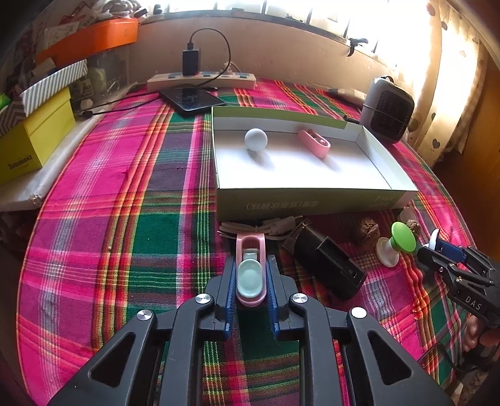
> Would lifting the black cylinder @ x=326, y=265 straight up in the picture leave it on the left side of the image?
no
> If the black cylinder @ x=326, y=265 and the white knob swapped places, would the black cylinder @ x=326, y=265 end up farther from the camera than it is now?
yes
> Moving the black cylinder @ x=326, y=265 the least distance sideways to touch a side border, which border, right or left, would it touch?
right
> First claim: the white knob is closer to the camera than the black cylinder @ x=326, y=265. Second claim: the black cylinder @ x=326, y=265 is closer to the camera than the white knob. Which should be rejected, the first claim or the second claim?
the first claim
